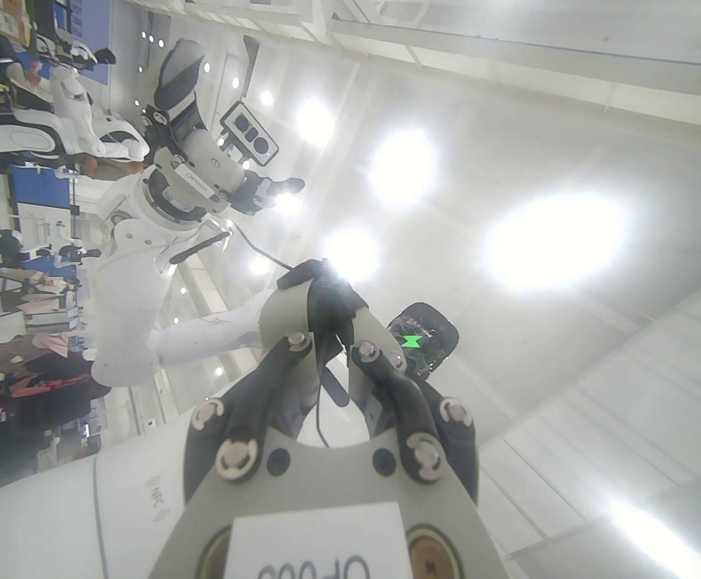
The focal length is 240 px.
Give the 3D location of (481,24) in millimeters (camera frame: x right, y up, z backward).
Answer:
(1886, 3441, -3198)

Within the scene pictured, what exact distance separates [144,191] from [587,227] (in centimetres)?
494.6

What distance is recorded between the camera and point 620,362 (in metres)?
3.513

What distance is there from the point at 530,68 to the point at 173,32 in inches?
279.93

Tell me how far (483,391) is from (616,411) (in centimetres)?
159.1

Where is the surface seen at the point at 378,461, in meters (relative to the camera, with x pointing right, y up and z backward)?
(0.011, -0.045, -0.063)

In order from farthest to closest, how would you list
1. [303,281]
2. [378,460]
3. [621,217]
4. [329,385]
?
[621,217] > [329,385] > [303,281] > [378,460]

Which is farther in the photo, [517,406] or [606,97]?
[517,406]

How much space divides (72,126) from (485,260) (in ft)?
14.423

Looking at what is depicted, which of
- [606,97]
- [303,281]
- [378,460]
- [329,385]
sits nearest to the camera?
[378,460]

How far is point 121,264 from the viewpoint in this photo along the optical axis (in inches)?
12.91

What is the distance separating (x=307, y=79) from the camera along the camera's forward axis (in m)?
4.654

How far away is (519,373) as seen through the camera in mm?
3774

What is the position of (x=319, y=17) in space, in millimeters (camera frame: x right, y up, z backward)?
(-296, 4564, -4131)

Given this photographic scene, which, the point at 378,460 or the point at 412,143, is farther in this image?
the point at 412,143

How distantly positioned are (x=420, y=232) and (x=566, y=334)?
2585 mm

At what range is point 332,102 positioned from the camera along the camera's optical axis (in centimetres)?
450.8

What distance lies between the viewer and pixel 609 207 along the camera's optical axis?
331.5 centimetres

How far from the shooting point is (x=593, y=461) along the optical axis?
11.108 feet

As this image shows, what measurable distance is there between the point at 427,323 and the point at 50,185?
211.74 inches

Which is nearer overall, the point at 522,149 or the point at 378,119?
the point at 522,149

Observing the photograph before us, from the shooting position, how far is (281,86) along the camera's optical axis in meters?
4.862

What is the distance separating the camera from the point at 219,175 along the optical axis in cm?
24.1
